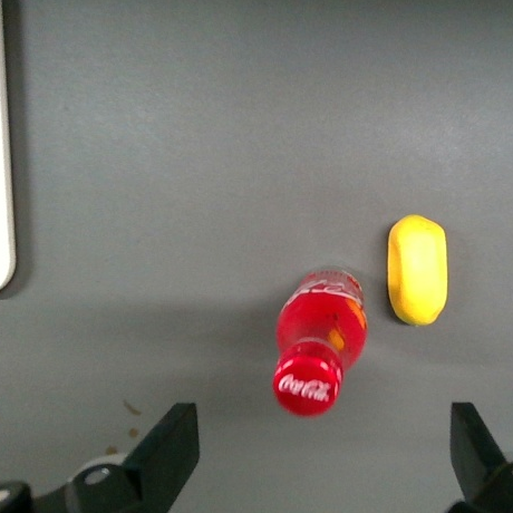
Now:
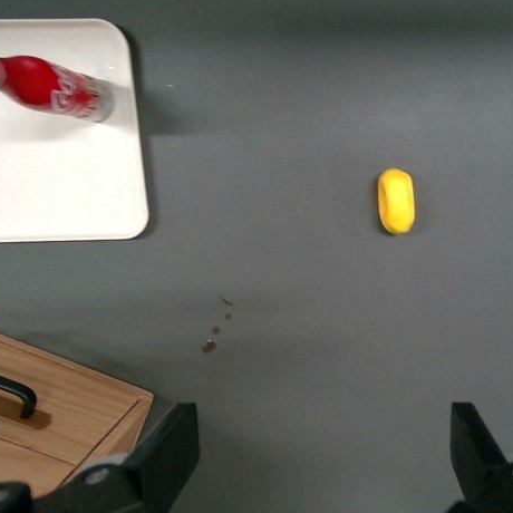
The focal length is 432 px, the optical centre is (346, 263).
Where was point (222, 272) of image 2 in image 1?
[128, 362]
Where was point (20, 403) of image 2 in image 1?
out of view
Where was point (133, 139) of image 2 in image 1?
[0, 142]
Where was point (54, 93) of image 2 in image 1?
out of view
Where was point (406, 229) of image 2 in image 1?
[432, 317]
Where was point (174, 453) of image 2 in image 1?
on the gripper
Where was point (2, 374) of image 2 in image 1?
out of view
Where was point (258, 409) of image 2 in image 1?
out of view
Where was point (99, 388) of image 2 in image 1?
out of view
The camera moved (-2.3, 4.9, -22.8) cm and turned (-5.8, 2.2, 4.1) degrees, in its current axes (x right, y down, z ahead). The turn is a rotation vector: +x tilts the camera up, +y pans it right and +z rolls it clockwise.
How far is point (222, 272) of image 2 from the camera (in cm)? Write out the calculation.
Same point in image 1: (128, 362)
Lens distortion: small
Corrected for the turn = (128, 362) rotated by (5.8, -2.2, -4.1) degrees = (118, 334)
Shift in x = 118 − 222 = -104 px
Pixels from centre = 118 − 346 = -228 px
Depth = (focal length × move right − pixels from centre × move ahead) / shift = (432 × (-2.3) − (-228) × (-22.8)) / (-104) = (-993.6 − 5198.4) / (-104) = -6192 / (-104) = 59.5 cm
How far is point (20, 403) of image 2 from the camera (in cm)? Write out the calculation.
Same point in image 1: out of view, so can't triangulate
Depth by eye ≈ 49.5 cm
